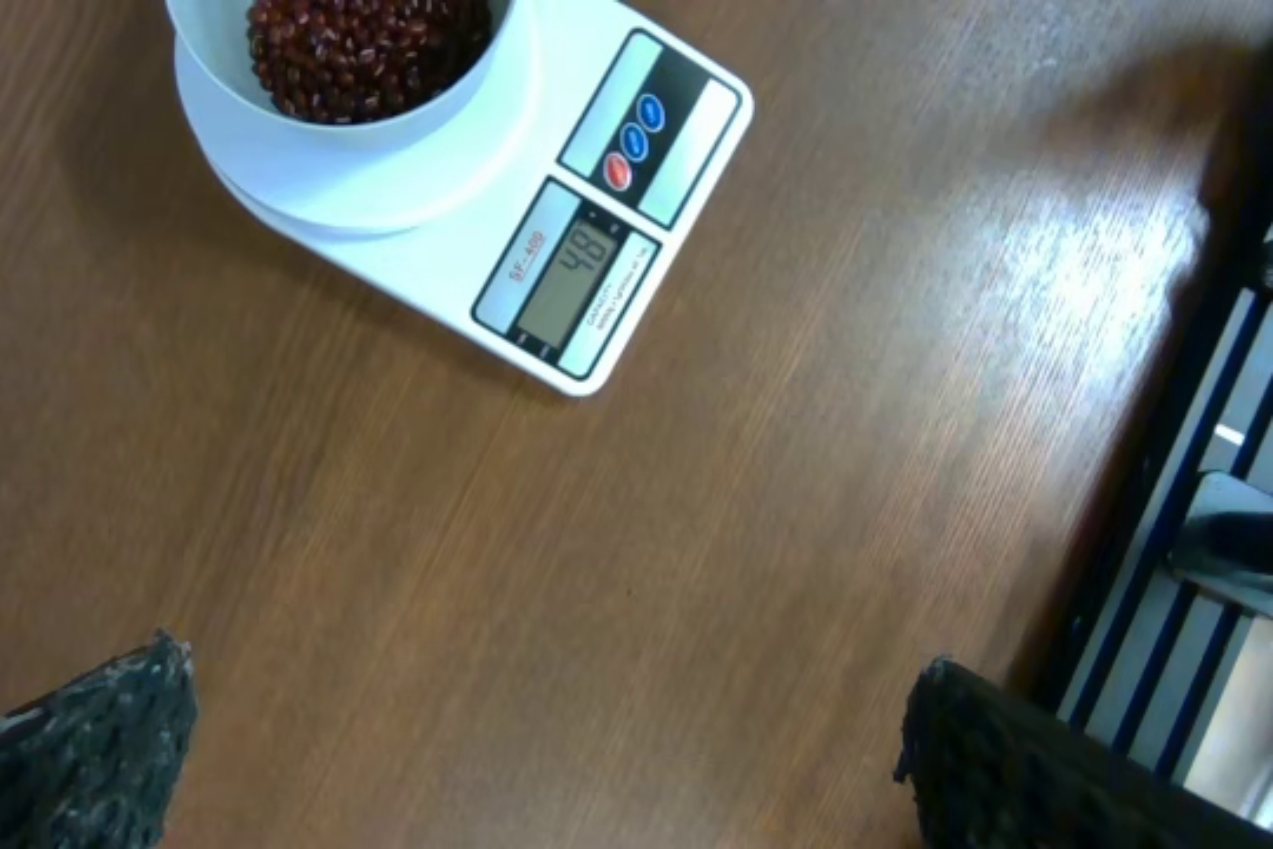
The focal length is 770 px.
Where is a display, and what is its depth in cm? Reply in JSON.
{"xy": [585, 255], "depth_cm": 31.8}
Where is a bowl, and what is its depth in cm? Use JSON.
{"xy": [222, 34], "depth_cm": 27.6}
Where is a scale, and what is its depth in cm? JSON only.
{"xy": [517, 222], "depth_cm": 31.4}
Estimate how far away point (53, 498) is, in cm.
32.7
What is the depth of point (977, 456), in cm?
33.6
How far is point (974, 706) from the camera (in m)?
0.085
